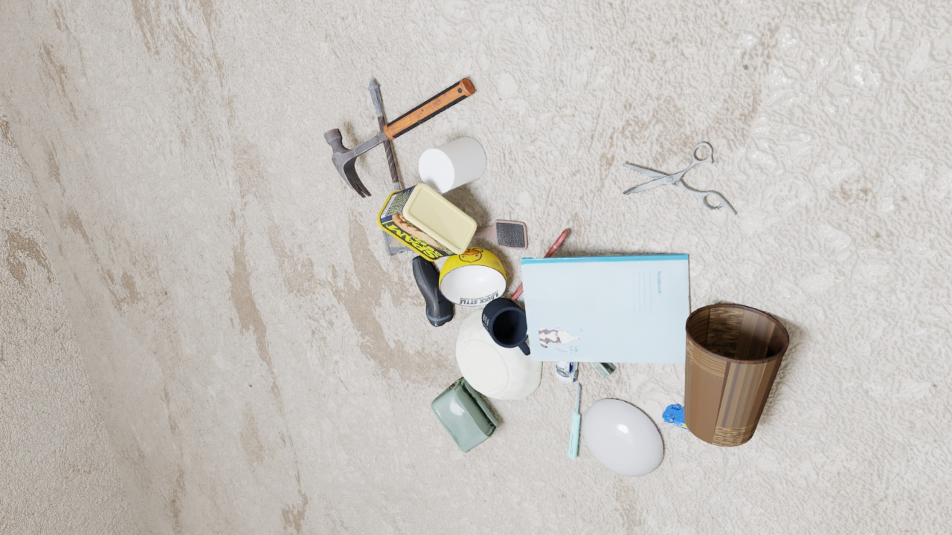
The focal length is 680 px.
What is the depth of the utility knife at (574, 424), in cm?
122.8
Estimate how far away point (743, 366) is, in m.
0.896
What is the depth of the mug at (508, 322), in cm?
116.8
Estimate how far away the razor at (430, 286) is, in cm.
130.2
